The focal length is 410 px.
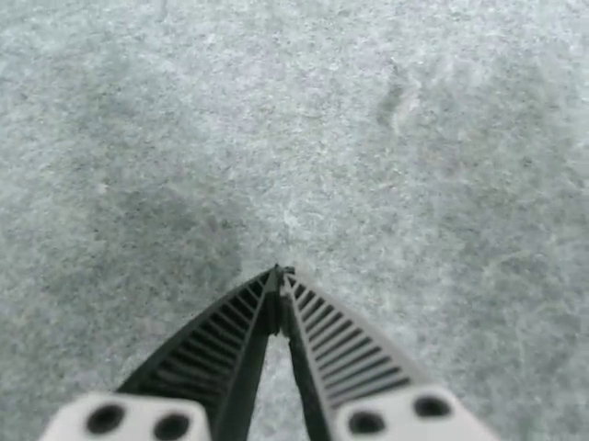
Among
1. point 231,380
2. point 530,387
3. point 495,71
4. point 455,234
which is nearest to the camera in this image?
point 231,380

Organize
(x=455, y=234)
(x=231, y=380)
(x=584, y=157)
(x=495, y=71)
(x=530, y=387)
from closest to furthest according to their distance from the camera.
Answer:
(x=231, y=380)
(x=530, y=387)
(x=455, y=234)
(x=584, y=157)
(x=495, y=71)

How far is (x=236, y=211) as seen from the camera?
19.3 centimetres

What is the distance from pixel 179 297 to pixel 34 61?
15.6 cm

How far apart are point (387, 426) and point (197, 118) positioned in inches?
7.11

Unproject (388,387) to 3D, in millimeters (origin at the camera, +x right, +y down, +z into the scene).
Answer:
(18, 33, 81)

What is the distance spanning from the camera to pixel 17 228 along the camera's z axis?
185 millimetres

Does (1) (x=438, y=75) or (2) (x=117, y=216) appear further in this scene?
(1) (x=438, y=75)

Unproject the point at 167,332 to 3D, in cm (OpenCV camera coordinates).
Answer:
(-5.2, 4.5, 17.0)

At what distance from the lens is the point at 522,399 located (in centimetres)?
16.9

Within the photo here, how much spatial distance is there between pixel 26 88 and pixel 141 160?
77 millimetres

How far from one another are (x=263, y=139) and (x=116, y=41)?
10.4cm

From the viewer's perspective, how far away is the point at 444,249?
0.192 metres

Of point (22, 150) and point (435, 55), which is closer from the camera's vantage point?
point (22, 150)

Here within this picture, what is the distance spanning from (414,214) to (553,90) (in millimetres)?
122

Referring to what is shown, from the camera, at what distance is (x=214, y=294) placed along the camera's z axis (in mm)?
177

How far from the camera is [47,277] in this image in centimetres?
17.7

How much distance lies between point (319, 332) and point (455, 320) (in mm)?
102

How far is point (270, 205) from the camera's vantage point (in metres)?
0.196

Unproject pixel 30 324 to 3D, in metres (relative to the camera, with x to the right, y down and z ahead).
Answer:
(-0.107, 0.042, 0.169)

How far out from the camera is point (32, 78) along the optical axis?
0.716 ft

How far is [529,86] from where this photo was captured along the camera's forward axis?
237 millimetres

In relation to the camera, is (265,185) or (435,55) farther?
(435,55)
